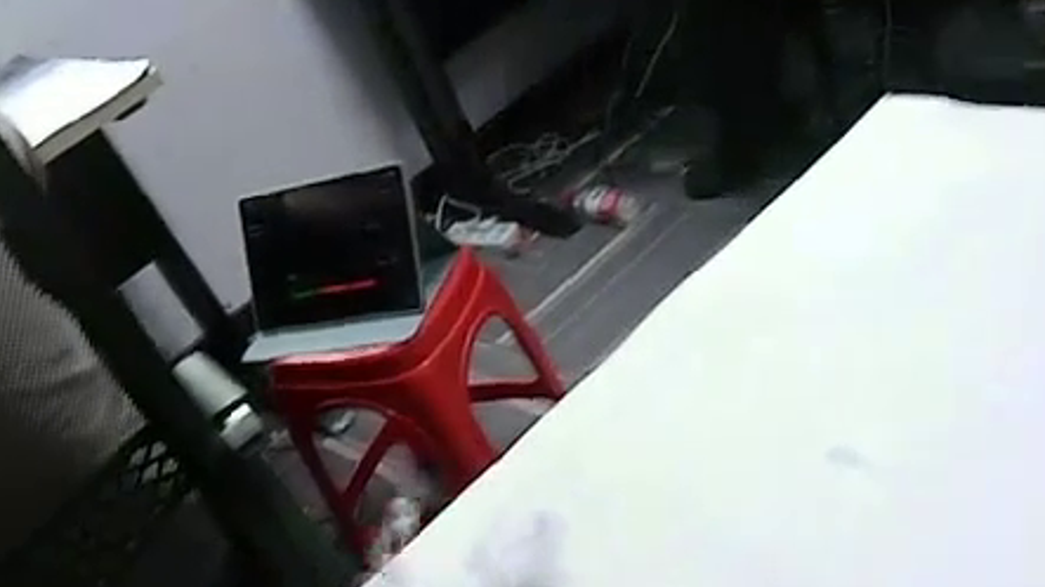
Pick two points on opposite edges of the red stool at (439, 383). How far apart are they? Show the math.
True size ~ 37.3 cm
Opposite edges: (306, 464), (531, 329)
Apparent size = sqrt((531 - 306)**2 + (464 - 329)**2) = 262 px
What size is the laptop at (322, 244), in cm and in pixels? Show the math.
True size ~ 20.8 cm
Opposite edges: (314, 184), (338, 349)
Apparent size = sqrt((338 - 314)**2 + (349 - 184)**2) = 167 px
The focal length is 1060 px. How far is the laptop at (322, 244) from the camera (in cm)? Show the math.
Depth = focal length * true size / apparent size = 1060 * 20.8 / 167 = 132.0 cm
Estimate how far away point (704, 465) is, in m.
0.52
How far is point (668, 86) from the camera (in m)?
2.45
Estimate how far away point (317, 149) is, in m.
2.21
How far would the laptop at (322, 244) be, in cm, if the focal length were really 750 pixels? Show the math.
Depth = focal length * true size / apparent size = 750 * 20.8 / 167 = 93.4 cm
